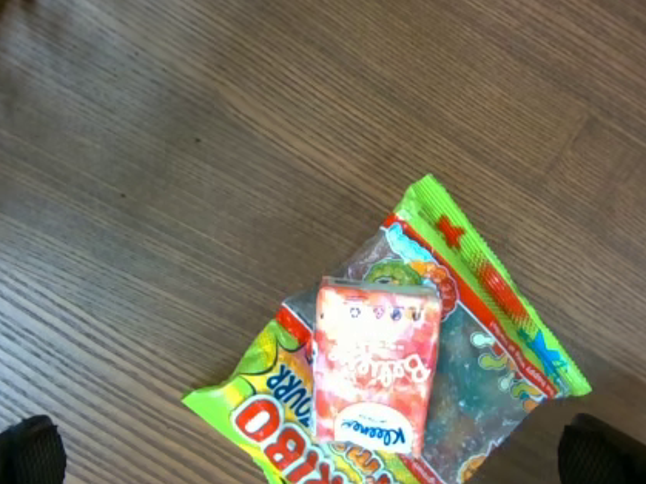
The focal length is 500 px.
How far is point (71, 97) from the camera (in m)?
0.238
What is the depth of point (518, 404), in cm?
24.4
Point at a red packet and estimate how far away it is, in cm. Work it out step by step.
Location: (376, 335)
Endpoints: (366, 447), (381, 283)
Span in the image = √((381 − 366)² + (447 − 283)²) = 165 px
Actual span ≈ 7.4 cm
Depth = focal length × actual span ÷ span in the image = 500 × 7.4 ÷ 165 = 22.4 cm
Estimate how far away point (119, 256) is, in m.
0.251
